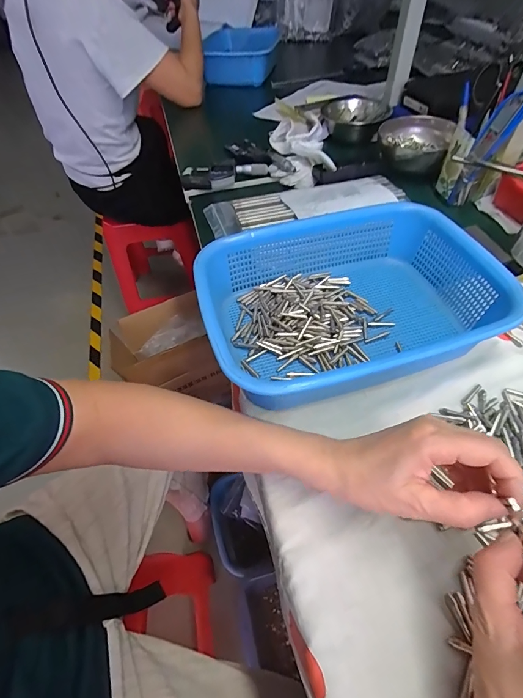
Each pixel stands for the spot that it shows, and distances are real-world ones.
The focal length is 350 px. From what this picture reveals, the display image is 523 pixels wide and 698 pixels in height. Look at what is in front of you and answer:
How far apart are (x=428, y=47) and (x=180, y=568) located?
1.399 meters

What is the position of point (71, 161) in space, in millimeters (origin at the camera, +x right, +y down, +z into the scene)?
(-504, -498, 923)

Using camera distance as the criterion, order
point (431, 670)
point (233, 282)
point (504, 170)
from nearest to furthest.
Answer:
point (431, 670) → point (233, 282) → point (504, 170)

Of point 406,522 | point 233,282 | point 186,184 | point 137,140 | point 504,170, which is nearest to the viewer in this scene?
point 406,522

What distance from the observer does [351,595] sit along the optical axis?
0.242 meters

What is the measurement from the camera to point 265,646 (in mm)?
750

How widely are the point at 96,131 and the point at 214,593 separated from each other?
3.711 feet

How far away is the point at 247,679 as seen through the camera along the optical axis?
0.425m

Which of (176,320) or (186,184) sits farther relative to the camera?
(176,320)

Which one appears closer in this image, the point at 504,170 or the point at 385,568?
the point at 385,568

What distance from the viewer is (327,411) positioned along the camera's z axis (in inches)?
12.91

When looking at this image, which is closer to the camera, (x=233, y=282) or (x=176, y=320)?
(x=233, y=282)

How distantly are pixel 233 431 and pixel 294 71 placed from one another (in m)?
1.404

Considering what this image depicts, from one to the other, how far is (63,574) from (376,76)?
122.5cm

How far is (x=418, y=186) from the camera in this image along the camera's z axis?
584 mm

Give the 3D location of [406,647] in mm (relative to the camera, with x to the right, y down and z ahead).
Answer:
(94, 193, 224)

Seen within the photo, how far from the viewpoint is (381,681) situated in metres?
0.215

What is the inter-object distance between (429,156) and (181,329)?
63.8 centimetres

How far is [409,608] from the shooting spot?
236mm

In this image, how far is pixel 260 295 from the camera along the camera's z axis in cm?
41.7

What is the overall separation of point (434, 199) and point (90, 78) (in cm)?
75.1

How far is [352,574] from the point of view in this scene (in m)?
0.250

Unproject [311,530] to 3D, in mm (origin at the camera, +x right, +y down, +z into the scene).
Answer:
(38, 140, 268)
